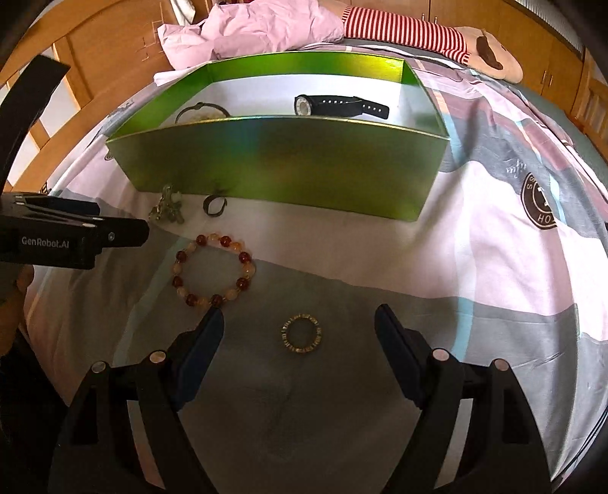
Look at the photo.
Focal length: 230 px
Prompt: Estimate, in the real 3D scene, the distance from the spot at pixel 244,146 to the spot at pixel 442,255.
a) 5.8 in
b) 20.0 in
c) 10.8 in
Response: a

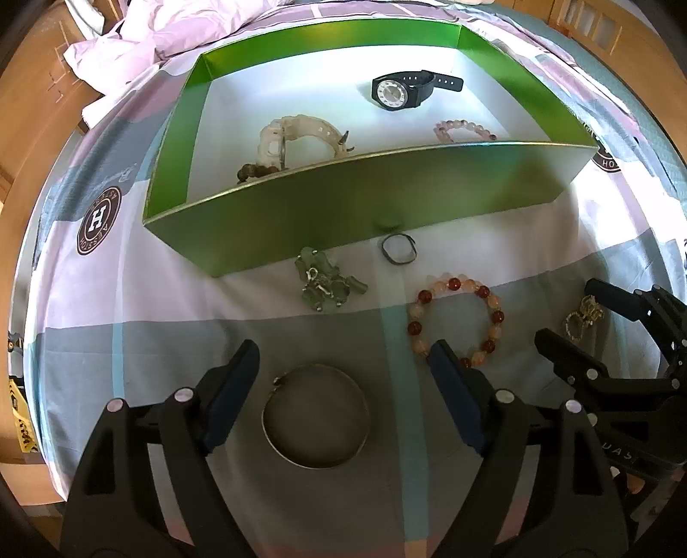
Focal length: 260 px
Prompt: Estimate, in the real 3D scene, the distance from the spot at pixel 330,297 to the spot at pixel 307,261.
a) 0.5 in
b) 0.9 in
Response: b

